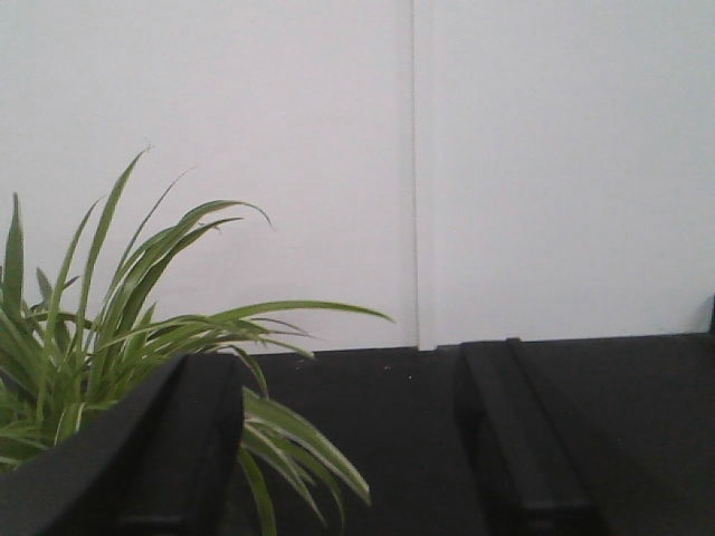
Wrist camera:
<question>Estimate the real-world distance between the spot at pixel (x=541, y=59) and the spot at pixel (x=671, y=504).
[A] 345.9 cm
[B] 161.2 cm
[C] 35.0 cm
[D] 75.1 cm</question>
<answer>D</answer>
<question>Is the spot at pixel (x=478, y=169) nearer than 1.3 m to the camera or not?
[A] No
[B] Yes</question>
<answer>B</answer>
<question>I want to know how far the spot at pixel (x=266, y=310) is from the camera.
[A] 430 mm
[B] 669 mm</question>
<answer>A</answer>
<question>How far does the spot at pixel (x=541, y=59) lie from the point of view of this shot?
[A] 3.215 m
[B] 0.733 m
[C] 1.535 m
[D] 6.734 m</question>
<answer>B</answer>
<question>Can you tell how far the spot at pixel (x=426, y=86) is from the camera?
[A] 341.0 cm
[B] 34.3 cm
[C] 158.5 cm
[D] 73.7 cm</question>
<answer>D</answer>
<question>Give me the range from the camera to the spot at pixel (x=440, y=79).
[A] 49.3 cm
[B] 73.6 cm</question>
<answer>B</answer>
